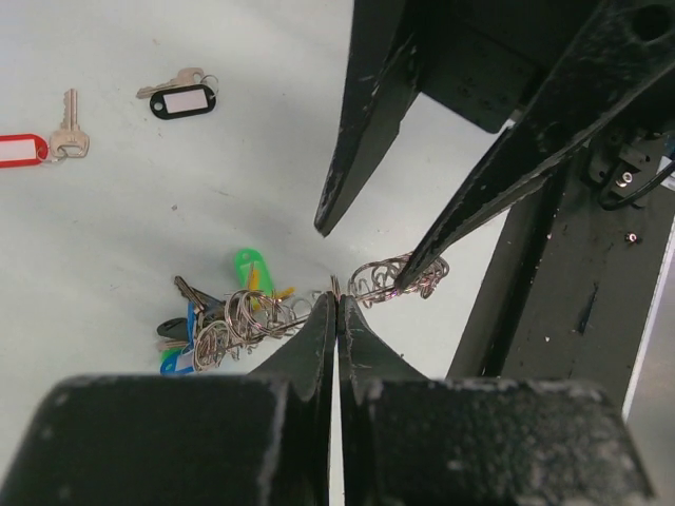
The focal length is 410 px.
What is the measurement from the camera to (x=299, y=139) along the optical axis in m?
0.331

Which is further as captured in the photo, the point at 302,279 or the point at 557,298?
the point at 557,298

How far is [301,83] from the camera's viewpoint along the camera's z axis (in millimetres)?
337

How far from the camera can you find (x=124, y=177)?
11.81 inches

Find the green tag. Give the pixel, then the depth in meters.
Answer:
[251,269], 0.301 meters

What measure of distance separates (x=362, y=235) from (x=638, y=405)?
11.46 inches

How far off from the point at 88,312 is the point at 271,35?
0.257 m

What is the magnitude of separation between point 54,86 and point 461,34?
299 mm

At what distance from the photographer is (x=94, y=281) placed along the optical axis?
28.7 centimetres

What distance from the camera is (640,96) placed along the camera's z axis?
0.367 m

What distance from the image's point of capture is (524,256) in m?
0.370

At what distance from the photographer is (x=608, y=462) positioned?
31mm

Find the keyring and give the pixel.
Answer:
[369,287]

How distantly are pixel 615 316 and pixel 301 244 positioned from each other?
0.289m

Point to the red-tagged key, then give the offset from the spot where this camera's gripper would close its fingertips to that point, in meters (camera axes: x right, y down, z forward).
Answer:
[23,149], offset (-0.220, -0.092, 0.135)

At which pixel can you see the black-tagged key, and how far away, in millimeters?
(181,101), 313 millimeters

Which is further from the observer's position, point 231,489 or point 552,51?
point 552,51

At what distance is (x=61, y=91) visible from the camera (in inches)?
11.75

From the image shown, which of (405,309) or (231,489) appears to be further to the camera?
(405,309)

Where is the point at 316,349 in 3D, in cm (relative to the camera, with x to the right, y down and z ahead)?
(-0.6, 2.1, 9.5)

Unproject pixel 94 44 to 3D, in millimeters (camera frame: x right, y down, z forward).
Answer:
(-186, -159, 307)
